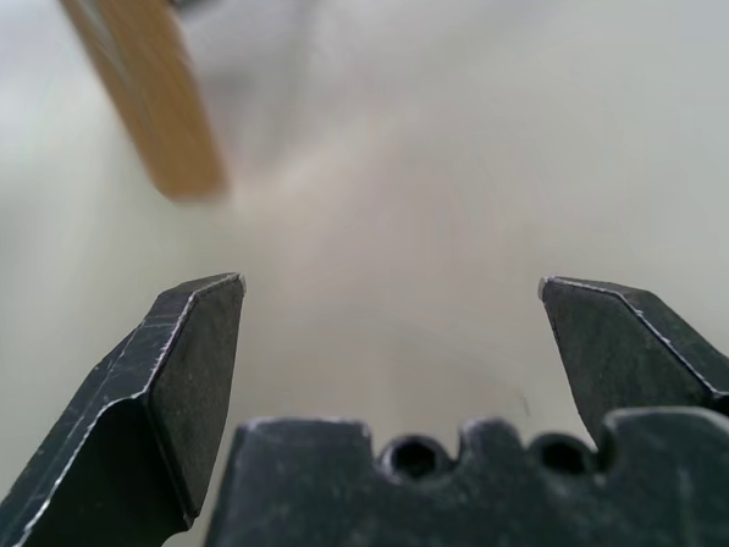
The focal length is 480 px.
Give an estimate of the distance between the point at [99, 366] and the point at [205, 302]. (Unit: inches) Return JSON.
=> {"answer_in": 0.8}
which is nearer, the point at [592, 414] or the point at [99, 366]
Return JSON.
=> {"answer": "point at [99, 366]"}
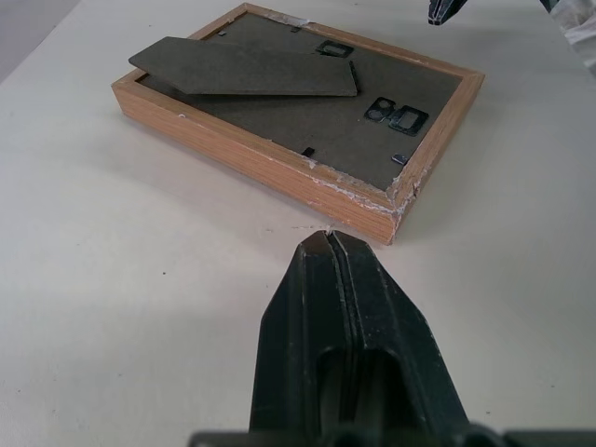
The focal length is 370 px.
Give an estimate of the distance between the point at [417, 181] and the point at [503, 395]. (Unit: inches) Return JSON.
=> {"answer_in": 3.4}
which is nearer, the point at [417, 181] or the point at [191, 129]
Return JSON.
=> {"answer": "point at [417, 181]"}
